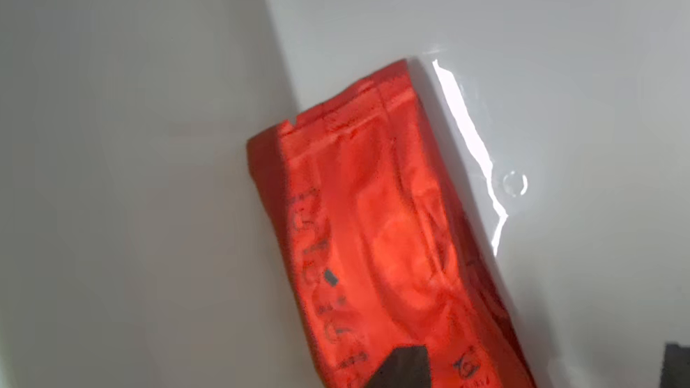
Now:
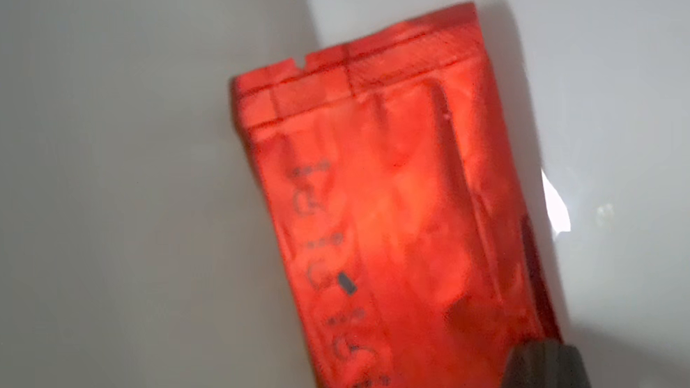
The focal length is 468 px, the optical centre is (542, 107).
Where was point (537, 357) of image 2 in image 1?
moved
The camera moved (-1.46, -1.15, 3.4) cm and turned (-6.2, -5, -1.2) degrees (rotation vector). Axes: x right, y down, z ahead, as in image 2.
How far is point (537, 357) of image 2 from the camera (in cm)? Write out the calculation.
Match in image 1: it moved, so can't triangulate
Depth ≈ 9.0 cm
